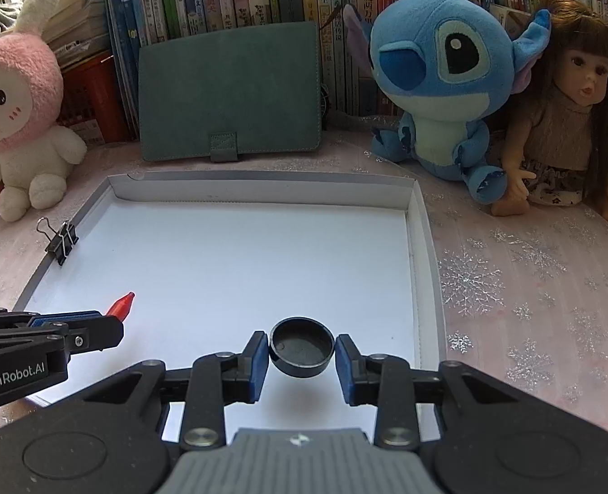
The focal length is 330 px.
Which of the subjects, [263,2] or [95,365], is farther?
[263,2]

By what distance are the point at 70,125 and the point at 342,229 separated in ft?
1.433

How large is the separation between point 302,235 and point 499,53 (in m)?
0.225

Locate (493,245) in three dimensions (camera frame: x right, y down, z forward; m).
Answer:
(0.161, -0.003, 0.255)

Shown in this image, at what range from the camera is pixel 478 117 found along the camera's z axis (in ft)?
0.828

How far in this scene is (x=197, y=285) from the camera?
23.9 cm

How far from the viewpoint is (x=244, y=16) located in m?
0.337

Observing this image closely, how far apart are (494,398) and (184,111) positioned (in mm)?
380

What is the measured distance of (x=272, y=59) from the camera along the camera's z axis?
0.319 metres

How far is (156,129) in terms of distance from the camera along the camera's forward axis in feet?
1.152

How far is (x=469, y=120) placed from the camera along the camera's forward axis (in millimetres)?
258

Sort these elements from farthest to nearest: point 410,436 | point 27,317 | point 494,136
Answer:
point 494,136 → point 27,317 → point 410,436

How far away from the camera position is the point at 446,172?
302 mm

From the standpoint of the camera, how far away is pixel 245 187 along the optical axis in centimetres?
28.9

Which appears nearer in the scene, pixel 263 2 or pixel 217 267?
pixel 217 267

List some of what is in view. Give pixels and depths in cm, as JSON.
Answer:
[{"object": "round black cap", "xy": [302, 352], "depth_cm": 15.1}, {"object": "long-haired doll", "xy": [571, 124], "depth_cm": 24.6}, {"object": "blue plush", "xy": [435, 89], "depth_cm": 23.7}]

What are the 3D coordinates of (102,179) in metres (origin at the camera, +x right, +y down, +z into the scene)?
(-0.252, -0.087, 0.362)

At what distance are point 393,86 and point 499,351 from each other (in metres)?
0.227
